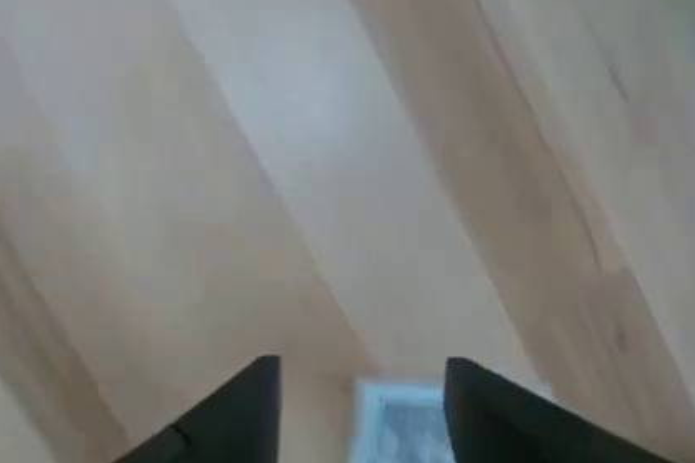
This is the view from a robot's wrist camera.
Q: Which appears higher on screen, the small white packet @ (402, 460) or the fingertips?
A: The fingertips
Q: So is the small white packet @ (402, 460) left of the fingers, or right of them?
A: Right
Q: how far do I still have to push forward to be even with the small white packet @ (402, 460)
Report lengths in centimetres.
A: 4.0 cm
